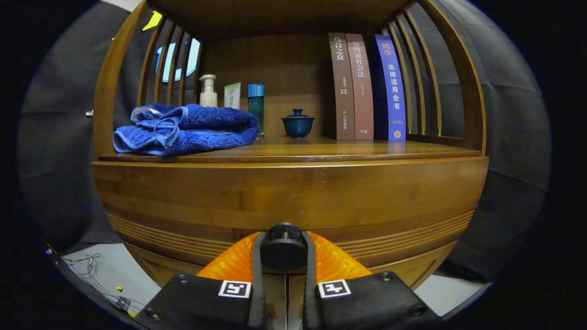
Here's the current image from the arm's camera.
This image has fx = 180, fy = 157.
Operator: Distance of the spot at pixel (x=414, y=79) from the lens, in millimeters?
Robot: Maybe 275 millimeters.
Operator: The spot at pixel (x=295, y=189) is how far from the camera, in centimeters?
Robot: 15.6 centimeters.
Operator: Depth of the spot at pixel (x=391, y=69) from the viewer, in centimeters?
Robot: About 28.1 centimeters from the camera.
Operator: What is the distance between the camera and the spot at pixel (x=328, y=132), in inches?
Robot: The depth is 19.1 inches.
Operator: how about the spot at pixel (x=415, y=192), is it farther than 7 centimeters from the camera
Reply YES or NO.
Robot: YES
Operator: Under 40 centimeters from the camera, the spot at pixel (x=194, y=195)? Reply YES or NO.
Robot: YES
